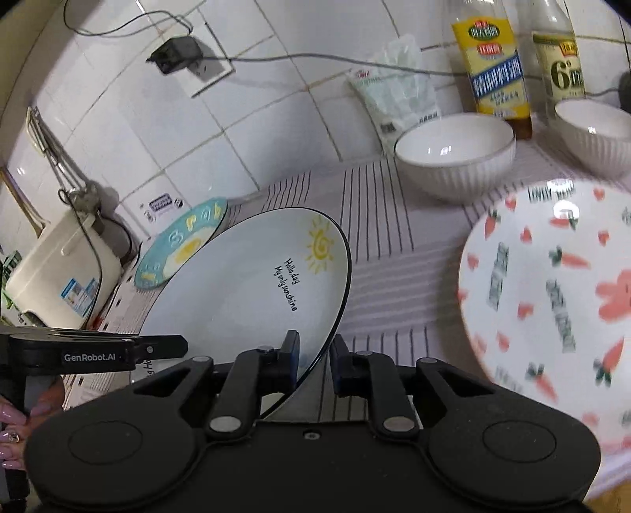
- From the camera's viewpoint, is the spot at pixel column 454, row 98 closer in than the spot at pixel column 466, row 361?
= No
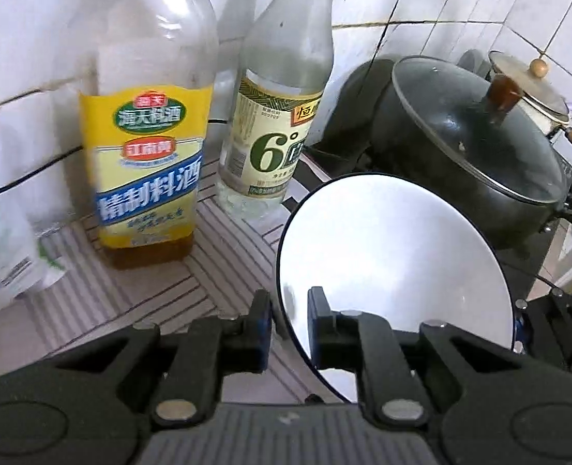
- From the camera's viewpoint, is the spot at pixel column 39, row 196 closer in than the spot at pixel column 387, row 392?
= No
